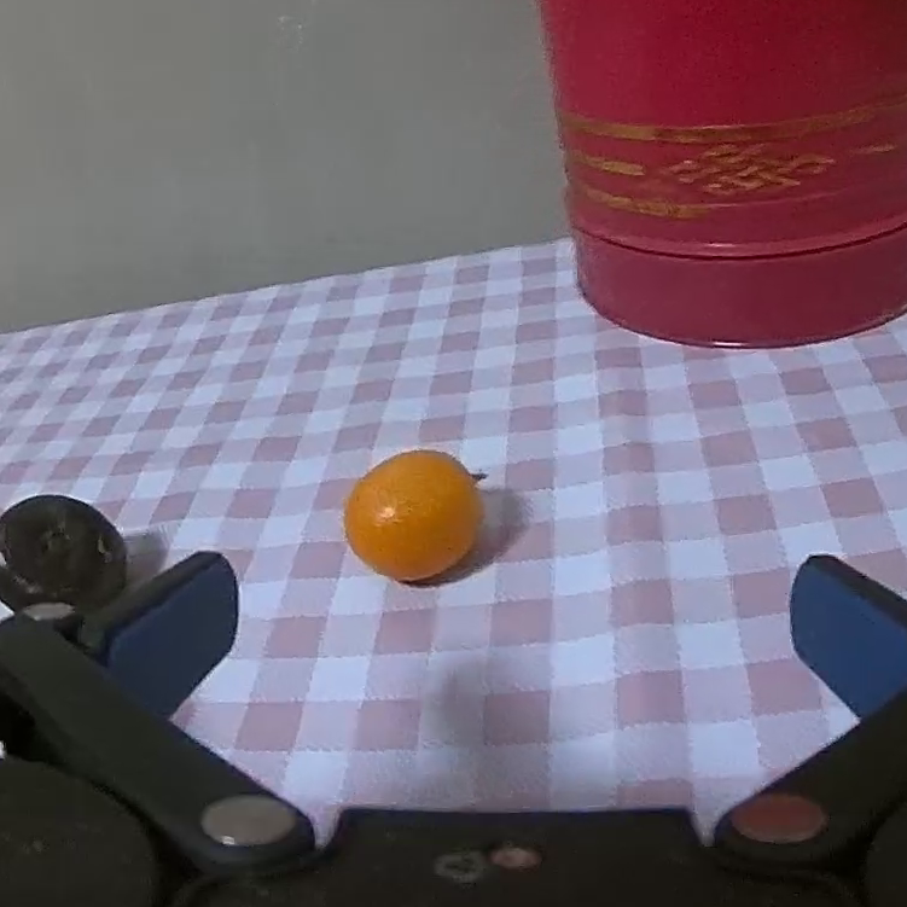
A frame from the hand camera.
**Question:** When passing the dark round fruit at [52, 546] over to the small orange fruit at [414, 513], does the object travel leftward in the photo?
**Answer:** No

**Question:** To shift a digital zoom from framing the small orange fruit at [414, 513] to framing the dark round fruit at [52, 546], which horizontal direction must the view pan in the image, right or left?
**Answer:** Left

